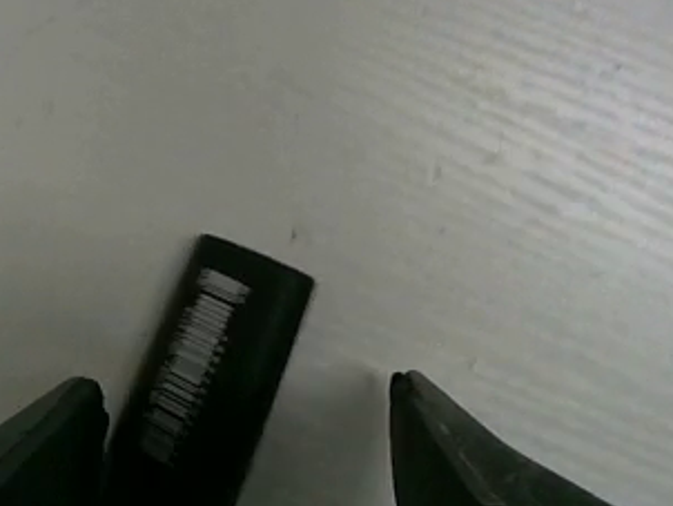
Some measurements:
How far does the camera sit from point 159,293? 15.8 centimeters.
How far back from point 535,504 is the blue-and-black marker at 194,431 along the optical axis? 5.8 centimeters.
If I'm looking through this camera, how far away is point 504,23? 16.1 centimeters.
Camera-to-point 629,268 range? 16.2 centimeters.
Distance of point 177,94 from the lens? 15.8 centimeters.
Is point 482,101 less than 30 centimeters out from the lens? Yep.
